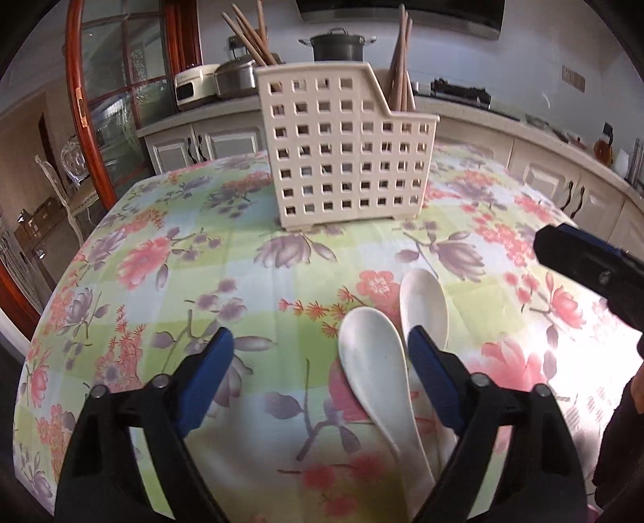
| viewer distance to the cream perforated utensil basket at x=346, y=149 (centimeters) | 18 |
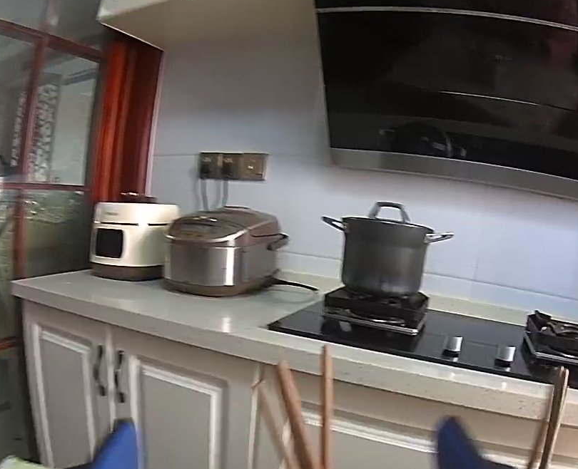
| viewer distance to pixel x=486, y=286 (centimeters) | 115 |
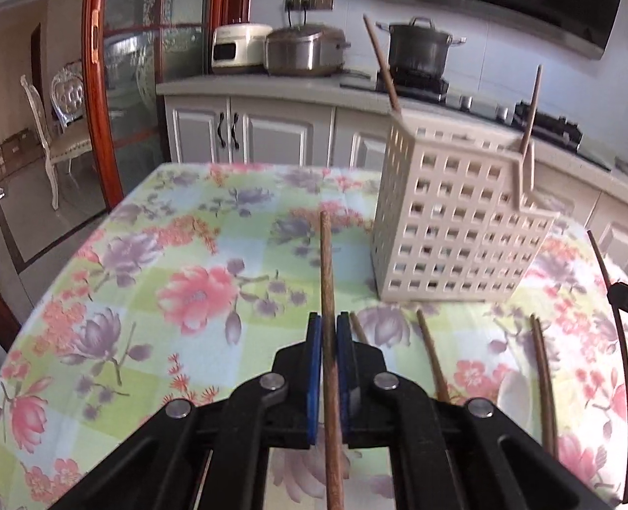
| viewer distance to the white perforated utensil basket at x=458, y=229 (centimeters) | 21 |
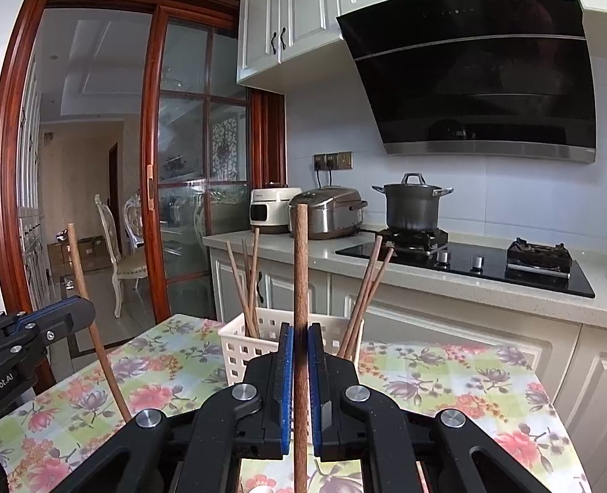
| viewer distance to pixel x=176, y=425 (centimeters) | 7 |
